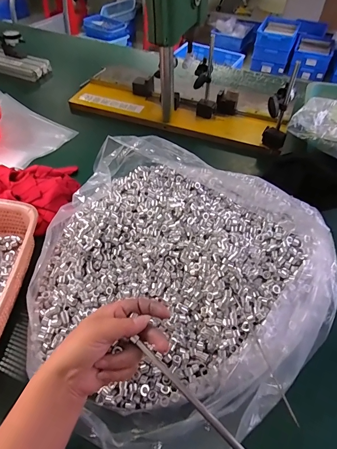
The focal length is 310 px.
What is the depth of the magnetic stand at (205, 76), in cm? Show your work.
Endpoints: (210, 35), (212, 116)
Real span ≈ 20.6 cm
Span in the image = √((212 − 210)² + (116 − 35)²) = 81 px
Depth = focal length × real span ÷ span in the image = 310 × 20.6 ÷ 81 = 78.8 cm
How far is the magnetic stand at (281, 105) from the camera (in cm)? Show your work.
Endpoints: (298, 60), (277, 150)
Real span ≈ 20.5 cm
Span in the image = √((298 − 277)² + (150 − 60)²) = 92 px
Depth = focal length × real span ÷ span in the image = 310 × 20.5 ÷ 92 = 69.1 cm
